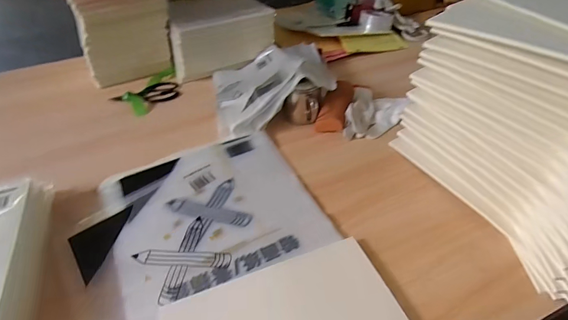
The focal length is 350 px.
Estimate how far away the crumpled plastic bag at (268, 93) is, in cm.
84.4
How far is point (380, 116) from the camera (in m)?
0.77
